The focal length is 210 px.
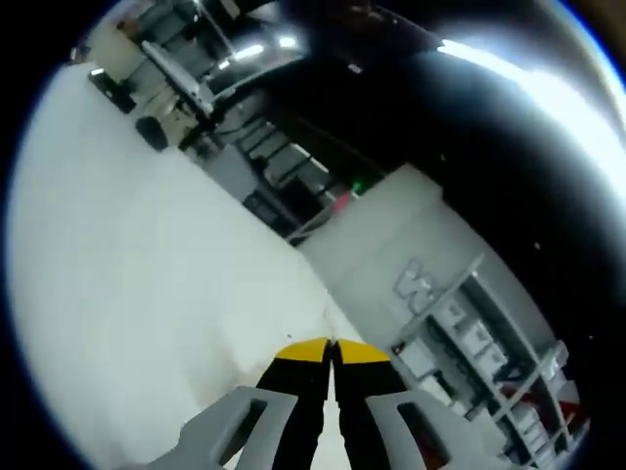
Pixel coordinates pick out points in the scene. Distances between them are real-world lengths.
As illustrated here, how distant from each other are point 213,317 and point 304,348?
16.5 cm

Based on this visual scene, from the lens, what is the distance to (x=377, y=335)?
2.64 m

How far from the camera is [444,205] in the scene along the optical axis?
3002 mm

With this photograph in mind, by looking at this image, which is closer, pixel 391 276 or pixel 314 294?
pixel 314 294

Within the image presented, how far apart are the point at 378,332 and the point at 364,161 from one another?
3.15 metres

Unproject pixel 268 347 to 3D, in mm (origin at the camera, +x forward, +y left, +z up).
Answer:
(256, 80, -144)

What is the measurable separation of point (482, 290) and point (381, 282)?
1453 mm

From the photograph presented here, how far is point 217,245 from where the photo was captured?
33.2cm

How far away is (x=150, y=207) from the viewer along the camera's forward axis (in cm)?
20.2

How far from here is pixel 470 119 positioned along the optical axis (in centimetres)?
165.8

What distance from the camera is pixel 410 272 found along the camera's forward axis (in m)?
2.85

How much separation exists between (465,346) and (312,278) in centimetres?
192.1

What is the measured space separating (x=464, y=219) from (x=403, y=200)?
1095 millimetres

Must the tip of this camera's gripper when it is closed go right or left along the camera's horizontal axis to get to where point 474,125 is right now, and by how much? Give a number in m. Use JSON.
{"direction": "right", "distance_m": 1.729}

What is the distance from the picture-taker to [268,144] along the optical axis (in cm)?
458.7

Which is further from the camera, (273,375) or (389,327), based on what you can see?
(389,327)

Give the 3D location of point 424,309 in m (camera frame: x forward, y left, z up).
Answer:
(2.607, -1.388, -0.941)

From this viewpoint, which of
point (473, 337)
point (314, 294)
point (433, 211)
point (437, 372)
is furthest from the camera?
point (433, 211)

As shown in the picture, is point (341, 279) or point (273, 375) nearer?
point (273, 375)

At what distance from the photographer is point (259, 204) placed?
2.27 meters

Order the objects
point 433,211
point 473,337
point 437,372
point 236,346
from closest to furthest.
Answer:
1. point 236,346
2. point 473,337
3. point 437,372
4. point 433,211

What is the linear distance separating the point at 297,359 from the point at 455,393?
337.5 cm

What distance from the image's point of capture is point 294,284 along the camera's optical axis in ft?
1.97

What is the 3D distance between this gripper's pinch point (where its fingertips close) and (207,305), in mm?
172

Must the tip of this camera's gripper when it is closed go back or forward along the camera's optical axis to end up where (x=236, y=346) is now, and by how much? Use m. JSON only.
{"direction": "forward", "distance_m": 0.074}

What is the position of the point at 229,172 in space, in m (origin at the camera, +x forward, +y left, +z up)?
(2.000, 1.054, 0.771)

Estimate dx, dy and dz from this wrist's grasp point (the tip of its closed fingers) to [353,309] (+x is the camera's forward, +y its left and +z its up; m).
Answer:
(2.723, -0.383, -0.894)
